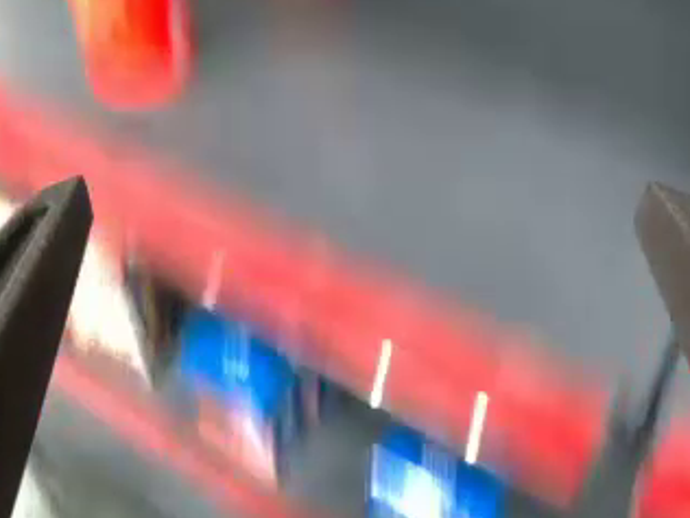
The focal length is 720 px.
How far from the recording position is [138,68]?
380 mm

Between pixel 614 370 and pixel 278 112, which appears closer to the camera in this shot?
pixel 614 370

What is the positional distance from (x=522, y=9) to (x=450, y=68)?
0.065 meters

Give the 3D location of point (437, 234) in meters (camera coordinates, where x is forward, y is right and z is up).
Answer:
(0.306, 0.039, 0.011)

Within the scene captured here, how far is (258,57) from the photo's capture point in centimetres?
37.7

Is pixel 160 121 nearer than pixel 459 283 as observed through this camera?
No

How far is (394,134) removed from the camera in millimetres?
341

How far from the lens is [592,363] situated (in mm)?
275

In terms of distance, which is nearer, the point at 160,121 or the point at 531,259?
the point at 531,259

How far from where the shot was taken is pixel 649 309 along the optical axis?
28.3 cm

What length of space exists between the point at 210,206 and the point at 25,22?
18.8 cm

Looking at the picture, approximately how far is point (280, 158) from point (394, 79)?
7.6cm

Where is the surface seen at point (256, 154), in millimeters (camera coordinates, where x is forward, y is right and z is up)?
(339, -43, 51)

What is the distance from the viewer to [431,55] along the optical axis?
373mm

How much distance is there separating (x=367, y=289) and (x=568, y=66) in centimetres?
16.7

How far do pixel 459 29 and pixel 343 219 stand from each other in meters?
0.143

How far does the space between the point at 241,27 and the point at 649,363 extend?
10.59 inches

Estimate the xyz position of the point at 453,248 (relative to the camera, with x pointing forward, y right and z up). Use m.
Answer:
(0.302, 0.045, 0.005)

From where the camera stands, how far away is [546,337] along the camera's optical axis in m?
0.278

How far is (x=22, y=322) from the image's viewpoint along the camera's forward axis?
0.295 ft

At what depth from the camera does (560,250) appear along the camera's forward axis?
30.0cm
